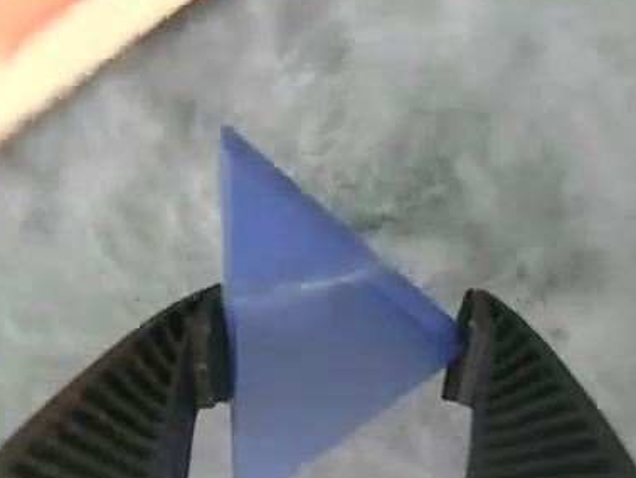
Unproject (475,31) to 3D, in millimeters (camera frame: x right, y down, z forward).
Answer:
(26, -34, 125)

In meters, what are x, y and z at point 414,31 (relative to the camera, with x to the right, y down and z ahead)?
(0.016, -0.035, 0.126)

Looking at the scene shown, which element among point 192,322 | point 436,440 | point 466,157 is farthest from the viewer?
point 436,440

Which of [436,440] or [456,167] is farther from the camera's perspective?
[436,440]

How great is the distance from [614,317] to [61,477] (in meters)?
0.109

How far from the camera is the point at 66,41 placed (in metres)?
0.122

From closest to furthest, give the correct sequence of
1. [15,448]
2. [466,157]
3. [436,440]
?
[15,448] → [466,157] → [436,440]

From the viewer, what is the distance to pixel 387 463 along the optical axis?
183 millimetres

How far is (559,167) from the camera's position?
0.449 feet

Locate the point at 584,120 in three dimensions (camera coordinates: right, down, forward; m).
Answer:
(0.045, -0.020, 0.131)

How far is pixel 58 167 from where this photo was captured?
0.147m

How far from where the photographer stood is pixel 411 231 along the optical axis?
14.7 centimetres

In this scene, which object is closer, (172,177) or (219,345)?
(219,345)

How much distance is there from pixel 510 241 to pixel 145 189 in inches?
2.78

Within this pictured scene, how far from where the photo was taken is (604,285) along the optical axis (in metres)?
0.149

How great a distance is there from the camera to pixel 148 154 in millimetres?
143

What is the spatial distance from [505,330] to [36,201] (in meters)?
0.094

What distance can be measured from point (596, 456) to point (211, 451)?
0.112 m

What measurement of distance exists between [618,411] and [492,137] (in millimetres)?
70

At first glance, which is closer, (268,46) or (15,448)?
(15,448)

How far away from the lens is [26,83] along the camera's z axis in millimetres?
127

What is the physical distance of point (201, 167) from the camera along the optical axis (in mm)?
144

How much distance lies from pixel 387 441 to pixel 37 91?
0.108 metres
